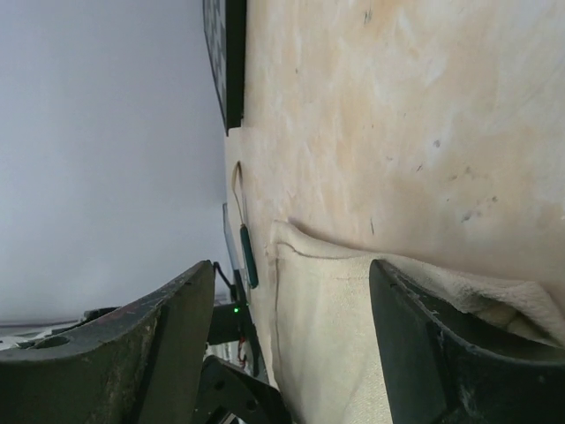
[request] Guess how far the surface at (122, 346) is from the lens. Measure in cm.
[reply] About 7.2 centimeters.
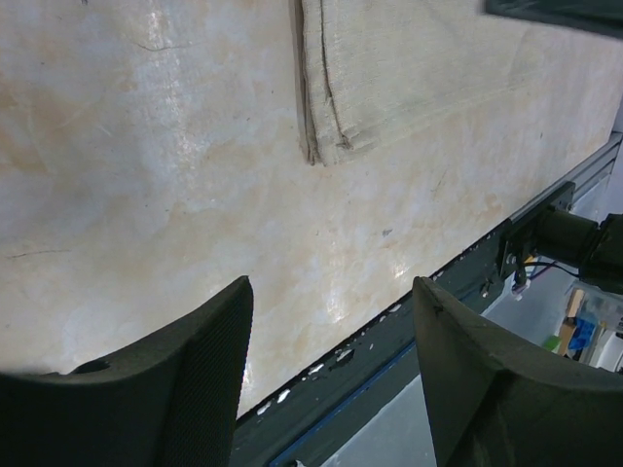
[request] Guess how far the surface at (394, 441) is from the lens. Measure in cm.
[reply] About 47.3 centimeters.
